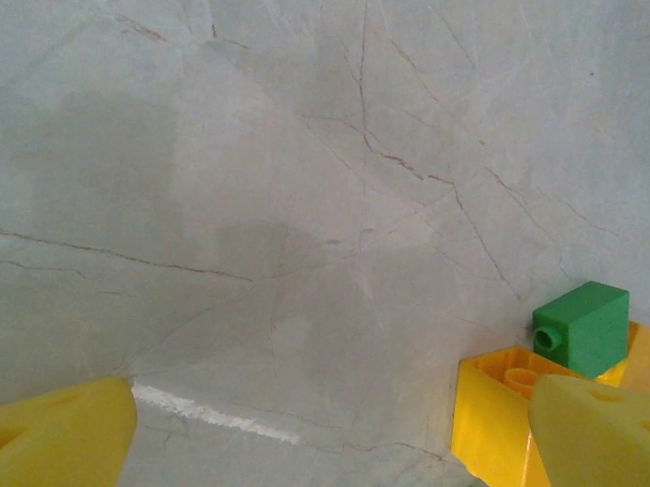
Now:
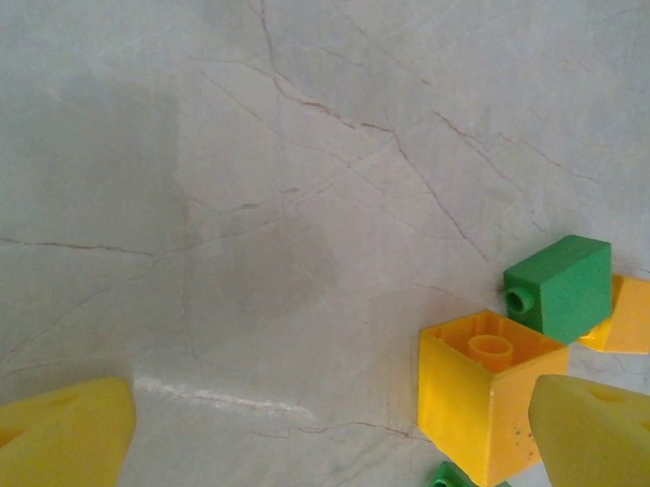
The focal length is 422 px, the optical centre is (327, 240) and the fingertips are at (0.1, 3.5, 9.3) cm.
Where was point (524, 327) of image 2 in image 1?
[552, 362]
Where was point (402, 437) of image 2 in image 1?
[436, 460]
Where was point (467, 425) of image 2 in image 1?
[502, 450]
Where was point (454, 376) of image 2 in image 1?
[492, 403]
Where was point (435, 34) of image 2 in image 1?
[492, 103]
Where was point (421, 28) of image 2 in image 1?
[482, 97]
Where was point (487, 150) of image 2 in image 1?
[527, 203]
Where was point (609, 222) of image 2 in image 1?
[624, 272]
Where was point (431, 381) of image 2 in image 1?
[468, 407]
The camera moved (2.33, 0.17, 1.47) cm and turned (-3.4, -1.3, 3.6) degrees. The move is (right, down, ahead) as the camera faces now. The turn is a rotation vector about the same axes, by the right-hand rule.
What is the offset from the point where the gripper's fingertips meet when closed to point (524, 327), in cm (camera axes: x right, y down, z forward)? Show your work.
In image 1: (552, 362)
Lens distortion: small
Without the rotation = (552, 362) rotated by (3.4, 1.3, -3.6) degrees = (568, 322)
Shift in x = 568 − 524 = 44 px
Pixels from centre = 568 − 327 = 241 px
Depth = (focal length × move right − pixels from centre × move ahead) / shift = (422 × 2.33 − 241 × 1.47) / 44 = (983.26 − 354.27) / 44 = 628.99 / 44 = 14.3 cm
Right of the camera = (x − centre x) × depth / focal length = (524 − 327) × 14.3 / 422 = 6.7 cm
Down from the camera = (y − centre y) × depth / focal length = (327 − 240) × 14.3 / 422 = 2.9 cm
Offset = (right, down, depth) − fingertips = (6.7, 2.9, 14.3) − (0.1, 3.5, 9.3) = (6.6, -0.6, 5.0) cm
Between the fingers? no
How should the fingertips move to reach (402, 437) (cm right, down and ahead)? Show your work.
In image 1: (436, 460)
Lens distortion: small
Without the rotation = (436, 460) rotated by (3.4, 1.3, -3.6) degrees = (456, 423)
Shift in x = 456 − 402 = 54 px
Pixels from centre = 456 − 327 = 129 px
Depth = (focal length × move right − pixels from centre × move ahead) / shift = (422 × 2.33 − 129 × 1.47) / 54 = (983.26 − 189.63) / 54 = 793.63 / 54 = 14.7 cm
Right of the camera = (x − centre x) × depth / focal length = (402 − 327) × 14.7 / 422 = 2.6 cm
Down from the camera = (y − centre y) × depth / focal length = (437 − 240) × 14.7 / 422 = 6.9 cm
Offset = (right, down, depth) − fingertips = (2.6, 6.9, 14.7) − (0.1, 3.5, 9.3) = (2.5, 3.4, 5.4) cm
Between the fingers? no
